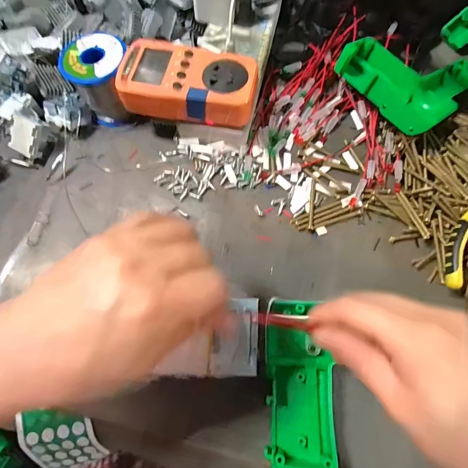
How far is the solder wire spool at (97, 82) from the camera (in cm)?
34.7
